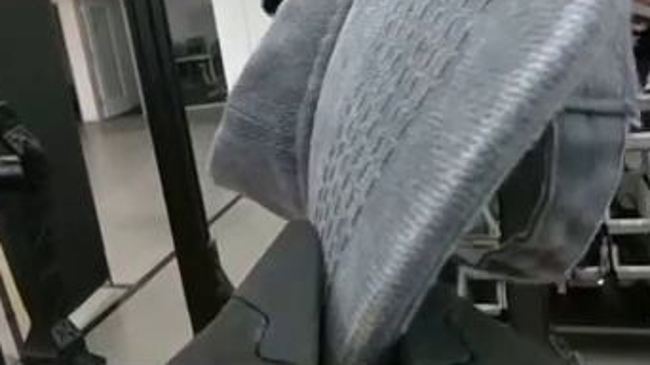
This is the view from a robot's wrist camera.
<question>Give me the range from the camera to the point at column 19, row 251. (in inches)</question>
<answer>30.3 inches.</answer>
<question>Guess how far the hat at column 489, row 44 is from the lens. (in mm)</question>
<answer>78 millimeters.</answer>
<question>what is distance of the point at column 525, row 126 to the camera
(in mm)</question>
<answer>71 millimeters.</answer>
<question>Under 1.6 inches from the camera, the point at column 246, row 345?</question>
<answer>No.</answer>
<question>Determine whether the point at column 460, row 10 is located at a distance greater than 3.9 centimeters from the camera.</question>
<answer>Yes.</answer>
